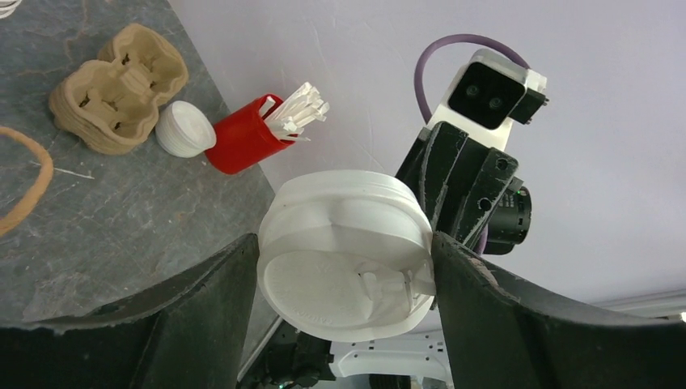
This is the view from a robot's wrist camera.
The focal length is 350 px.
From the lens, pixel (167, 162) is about 59.0 centimeters away.
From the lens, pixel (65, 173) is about 44.9 centimeters away.
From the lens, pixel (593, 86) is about 60.0 centimeters away.
